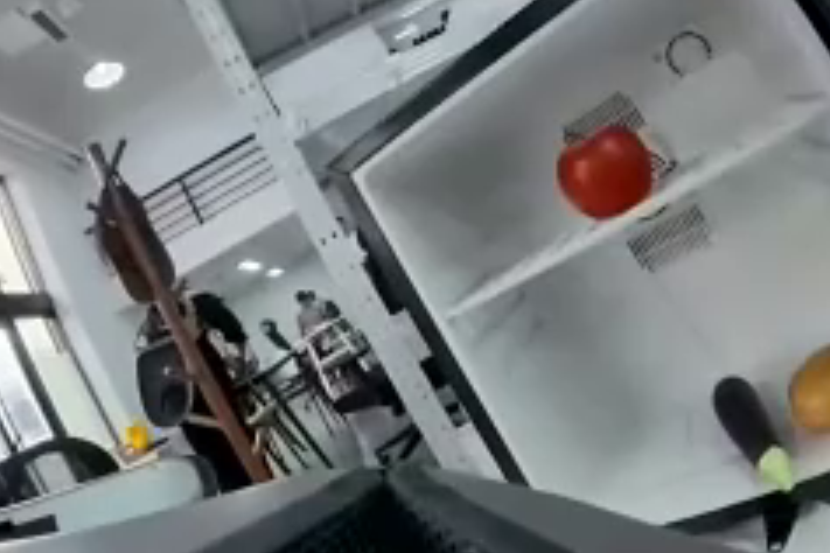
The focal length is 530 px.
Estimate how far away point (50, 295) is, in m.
5.547
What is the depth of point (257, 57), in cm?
146.7
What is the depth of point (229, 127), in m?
6.525
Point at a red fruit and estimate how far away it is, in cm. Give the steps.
Position in the image: (607, 169)
Edge pixels: (564, 195), (645, 154)
Size in pixels = sqrt((645 - 564)**2 + (195 - 154)**2) = 91 px
Actual size ~ 7.4 cm
Distance from the camera = focal length * actual size / size in pixels = 530 * 7.4 / 91 = 43.1 cm
